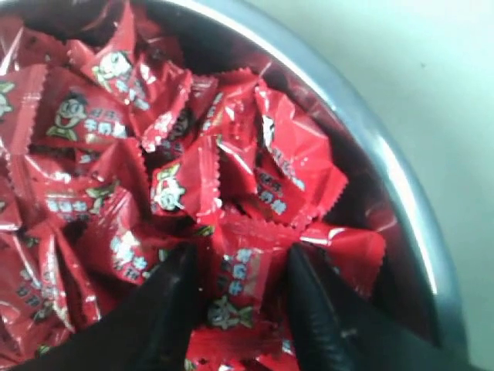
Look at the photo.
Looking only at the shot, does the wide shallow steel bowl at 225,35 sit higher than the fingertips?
Yes.
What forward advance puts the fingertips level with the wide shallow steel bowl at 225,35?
About 0.018 m along the axis.
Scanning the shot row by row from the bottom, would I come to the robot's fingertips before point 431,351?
No.
